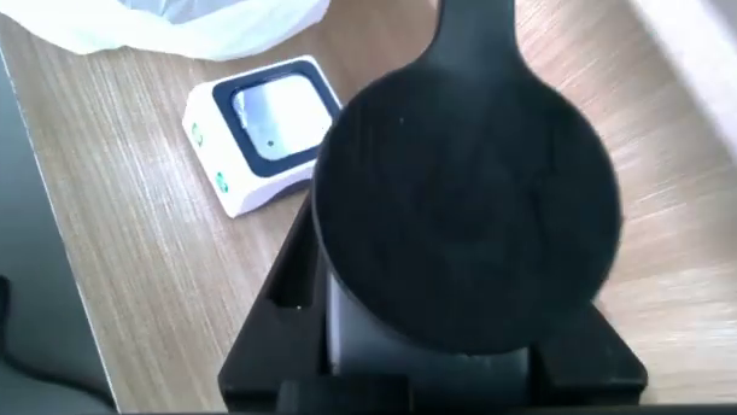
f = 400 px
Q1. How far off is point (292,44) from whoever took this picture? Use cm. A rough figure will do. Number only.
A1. 41

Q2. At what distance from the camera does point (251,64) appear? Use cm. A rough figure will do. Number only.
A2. 38

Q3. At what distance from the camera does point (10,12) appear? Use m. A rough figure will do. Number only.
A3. 0.30

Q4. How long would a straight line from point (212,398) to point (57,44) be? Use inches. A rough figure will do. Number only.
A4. 12

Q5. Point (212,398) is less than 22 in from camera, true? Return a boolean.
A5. true

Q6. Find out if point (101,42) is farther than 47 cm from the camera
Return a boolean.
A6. false

